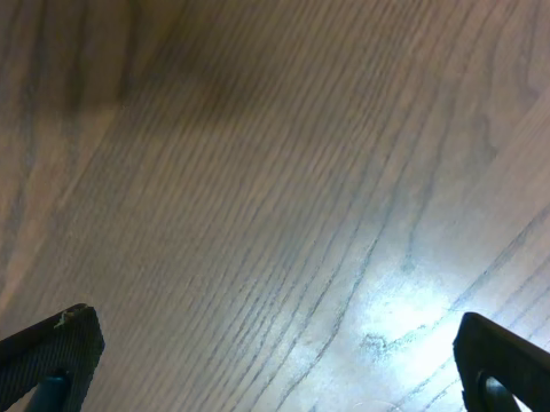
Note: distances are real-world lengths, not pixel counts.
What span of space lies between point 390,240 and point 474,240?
0.161 feet

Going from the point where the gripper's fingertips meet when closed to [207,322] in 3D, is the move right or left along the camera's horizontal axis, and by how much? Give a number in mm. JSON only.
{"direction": "left", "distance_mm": 37}

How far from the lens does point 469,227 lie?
20.9 centimetres

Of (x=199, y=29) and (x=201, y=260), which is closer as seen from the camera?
(x=199, y=29)

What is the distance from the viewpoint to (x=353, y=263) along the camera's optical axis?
210mm

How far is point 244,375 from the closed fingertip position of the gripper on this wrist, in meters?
0.142

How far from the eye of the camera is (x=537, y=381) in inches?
2.62

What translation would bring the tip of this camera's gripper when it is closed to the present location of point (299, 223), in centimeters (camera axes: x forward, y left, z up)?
(10.9, -1.4, 2.5)

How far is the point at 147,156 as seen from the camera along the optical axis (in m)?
0.193

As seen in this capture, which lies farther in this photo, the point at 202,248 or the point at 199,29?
the point at 202,248

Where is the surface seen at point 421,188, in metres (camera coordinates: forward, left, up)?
(0.203, -0.080, 0.010)

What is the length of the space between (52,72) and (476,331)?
20.8cm

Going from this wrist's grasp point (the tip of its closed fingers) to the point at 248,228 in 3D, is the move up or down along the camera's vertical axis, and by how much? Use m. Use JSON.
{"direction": "up", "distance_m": 0.022}

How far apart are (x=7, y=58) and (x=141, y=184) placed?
88 mm

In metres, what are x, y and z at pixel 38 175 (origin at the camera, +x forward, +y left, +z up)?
(0.192, 0.123, 0.016)

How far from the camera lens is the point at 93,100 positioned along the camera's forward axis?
0.611 feet

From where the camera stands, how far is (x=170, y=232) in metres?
0.201

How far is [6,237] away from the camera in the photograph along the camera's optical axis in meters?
0.197

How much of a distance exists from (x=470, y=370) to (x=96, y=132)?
0.615 ft

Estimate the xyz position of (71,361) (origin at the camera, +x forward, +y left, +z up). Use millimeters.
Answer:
(84, 46, -35)

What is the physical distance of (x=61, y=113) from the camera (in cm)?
18.7

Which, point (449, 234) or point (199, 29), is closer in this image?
point (199, 29)

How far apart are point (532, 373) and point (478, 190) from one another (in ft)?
0.515

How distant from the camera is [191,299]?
209 millimetres

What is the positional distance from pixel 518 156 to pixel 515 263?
62 mm
